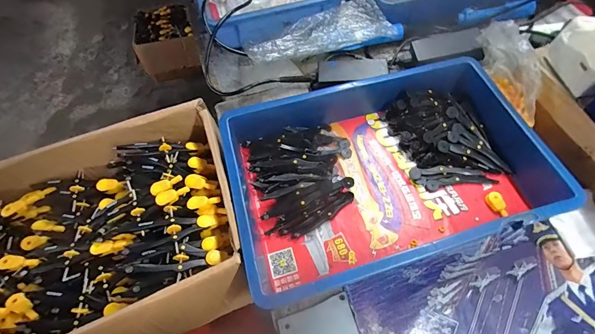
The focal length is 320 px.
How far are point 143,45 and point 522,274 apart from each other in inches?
57.05

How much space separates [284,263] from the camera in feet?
1.44

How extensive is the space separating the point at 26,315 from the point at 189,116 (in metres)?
0.33

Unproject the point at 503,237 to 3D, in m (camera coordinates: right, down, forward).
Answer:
(0.295, 0.101, 0.434)

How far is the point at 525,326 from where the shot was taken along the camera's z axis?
379 mm

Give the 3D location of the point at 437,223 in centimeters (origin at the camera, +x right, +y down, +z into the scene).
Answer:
(20.5, 8.3, 44.8)

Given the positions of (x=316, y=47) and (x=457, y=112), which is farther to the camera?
(x=316, y=47)

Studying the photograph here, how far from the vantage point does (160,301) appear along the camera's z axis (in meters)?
0.37

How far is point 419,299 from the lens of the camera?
0.40 m

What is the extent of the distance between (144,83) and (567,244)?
1616mm

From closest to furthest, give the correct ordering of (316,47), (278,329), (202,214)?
(278,329) < (202,214) < (316,47)

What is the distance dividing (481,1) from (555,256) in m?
0.50

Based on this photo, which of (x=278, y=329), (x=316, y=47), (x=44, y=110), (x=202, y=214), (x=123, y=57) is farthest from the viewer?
(x=123, y=57)

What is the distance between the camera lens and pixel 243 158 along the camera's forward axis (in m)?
0.51

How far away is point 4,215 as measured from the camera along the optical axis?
472 mm

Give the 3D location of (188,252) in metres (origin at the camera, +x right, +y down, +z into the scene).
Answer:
(-0.142, 0.114, 0.427)

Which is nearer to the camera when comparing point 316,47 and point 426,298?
point 426,298

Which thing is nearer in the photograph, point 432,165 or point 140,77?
point 432,165

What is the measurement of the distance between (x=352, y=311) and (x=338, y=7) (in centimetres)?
56.0

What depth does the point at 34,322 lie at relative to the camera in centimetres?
41.3

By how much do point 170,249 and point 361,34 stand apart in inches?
19.27

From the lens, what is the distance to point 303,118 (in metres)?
0.55

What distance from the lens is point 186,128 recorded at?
0.54 meters
